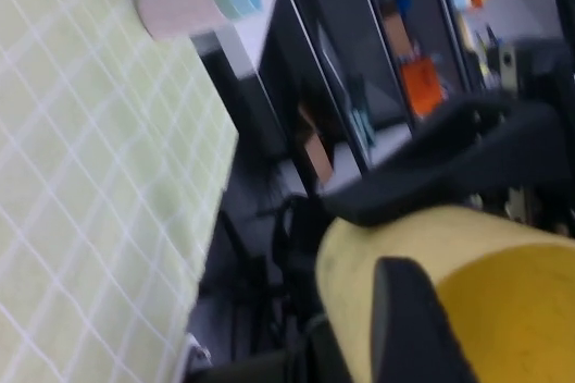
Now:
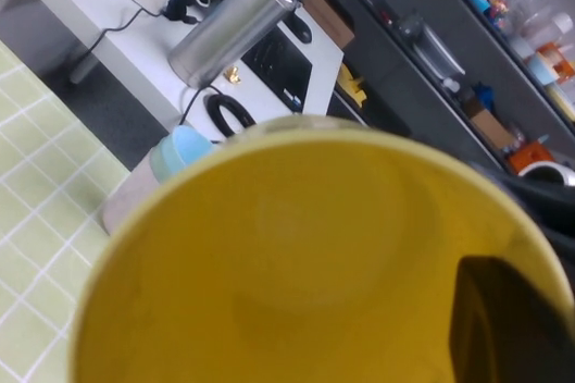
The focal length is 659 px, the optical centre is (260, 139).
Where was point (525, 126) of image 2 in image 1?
[424, 42]
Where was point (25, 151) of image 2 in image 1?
out of view
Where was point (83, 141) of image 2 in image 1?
out of view
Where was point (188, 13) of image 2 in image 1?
out of view
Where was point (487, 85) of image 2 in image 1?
out of view
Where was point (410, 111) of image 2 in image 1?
out of view
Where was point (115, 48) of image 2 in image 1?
out of view
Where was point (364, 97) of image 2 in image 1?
out of view
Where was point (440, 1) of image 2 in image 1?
out of view
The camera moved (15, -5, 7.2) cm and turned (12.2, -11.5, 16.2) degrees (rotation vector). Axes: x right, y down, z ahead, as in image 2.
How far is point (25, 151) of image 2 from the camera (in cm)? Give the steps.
Match in image 1: out of view, so can't triangulate
Depth ~ 61.8 cm
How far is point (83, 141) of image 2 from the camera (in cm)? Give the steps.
Match in image 1: out of view, so can't triangulate
Depth ~ 69.7 cm
